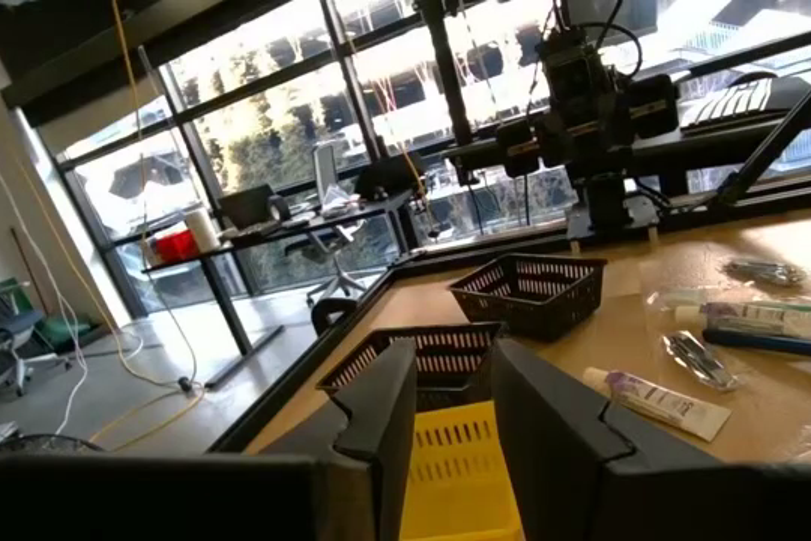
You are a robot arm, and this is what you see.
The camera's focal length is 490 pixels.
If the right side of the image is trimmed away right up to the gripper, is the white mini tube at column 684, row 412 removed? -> yes
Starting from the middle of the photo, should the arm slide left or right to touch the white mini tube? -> right
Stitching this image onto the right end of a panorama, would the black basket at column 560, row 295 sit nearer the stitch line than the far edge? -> no
